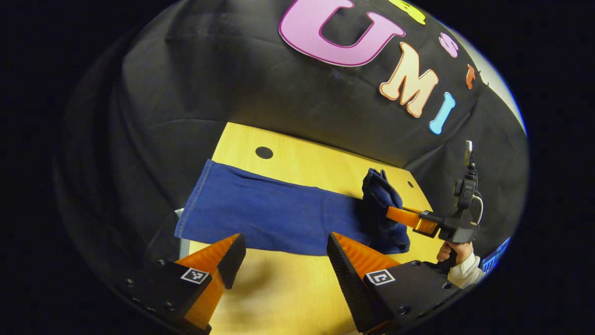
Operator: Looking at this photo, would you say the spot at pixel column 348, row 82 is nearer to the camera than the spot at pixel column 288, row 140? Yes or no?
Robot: Yes.
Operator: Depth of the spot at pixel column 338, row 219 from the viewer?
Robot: 430mm, roughly.
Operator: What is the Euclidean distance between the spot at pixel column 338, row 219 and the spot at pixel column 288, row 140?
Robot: Best guess: 374mm.
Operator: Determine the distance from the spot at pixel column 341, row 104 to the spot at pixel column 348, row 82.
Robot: About 99mm.
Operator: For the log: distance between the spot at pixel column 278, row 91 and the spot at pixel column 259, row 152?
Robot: They're about 236mm apart.
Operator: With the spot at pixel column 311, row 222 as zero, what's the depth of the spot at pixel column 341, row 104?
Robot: Estimated 126mm.
